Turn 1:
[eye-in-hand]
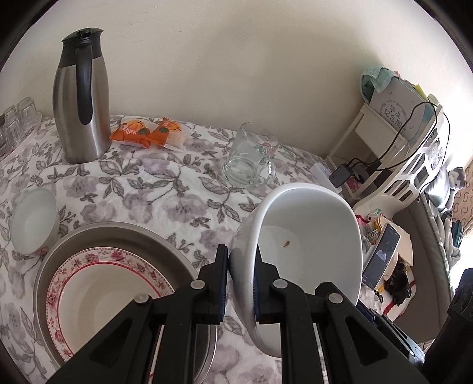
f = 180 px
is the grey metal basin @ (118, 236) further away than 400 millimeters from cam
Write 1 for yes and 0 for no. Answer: 0
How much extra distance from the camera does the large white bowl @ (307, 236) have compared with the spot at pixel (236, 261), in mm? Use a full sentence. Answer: Relative to the spot at pixel (236, 261), the large white bowl @ (307, 236) is further back by 60 millimeters.
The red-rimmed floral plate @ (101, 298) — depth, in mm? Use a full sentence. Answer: In camera coordinates, the red-rimmed floral plate @ (101, 298) has a depth of 155 millimeters.
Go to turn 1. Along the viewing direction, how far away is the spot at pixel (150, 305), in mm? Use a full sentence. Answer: From the lens, the spot at pixel (150, 305) is about 62 millimeters away.
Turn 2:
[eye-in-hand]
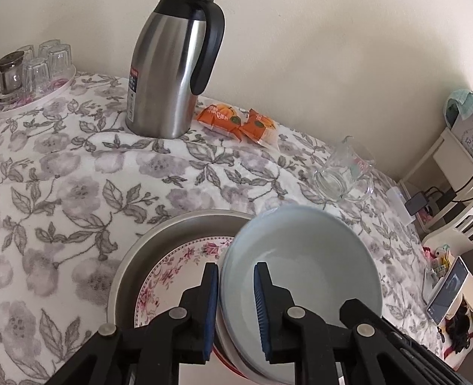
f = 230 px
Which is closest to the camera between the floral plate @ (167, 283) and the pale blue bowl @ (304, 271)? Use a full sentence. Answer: In the depth comparison of the floral plate @ (167, 283) and the pale blue bowl @ (304, 271), the closer one is the pale blue bowl.
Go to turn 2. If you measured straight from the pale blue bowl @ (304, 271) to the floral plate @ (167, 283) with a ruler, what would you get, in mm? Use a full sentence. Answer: Taking depth into account, the pale blue bowl @ (304, 271) and the floral plate @ (167, 283) are 129 millimeters apart.
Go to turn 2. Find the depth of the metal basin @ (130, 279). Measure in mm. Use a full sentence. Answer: The camera sees the metal basin @ (130, 279) at a depth of 177 millimeters.
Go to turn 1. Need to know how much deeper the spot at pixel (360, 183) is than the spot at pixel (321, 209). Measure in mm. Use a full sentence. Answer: Along the optical axis, the spot at pixel (360, 183) is offset behind the spot at pixel (321, 209) by 512 millimeters.
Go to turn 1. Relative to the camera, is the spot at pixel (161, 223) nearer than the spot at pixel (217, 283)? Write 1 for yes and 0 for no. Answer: 0
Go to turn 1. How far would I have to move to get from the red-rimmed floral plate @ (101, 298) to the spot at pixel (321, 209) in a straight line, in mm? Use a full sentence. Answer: A straight line from the red-rimmed floral plate @ (101, 298) to the spot at pixel (321, 209) would be 263 millimeters long.
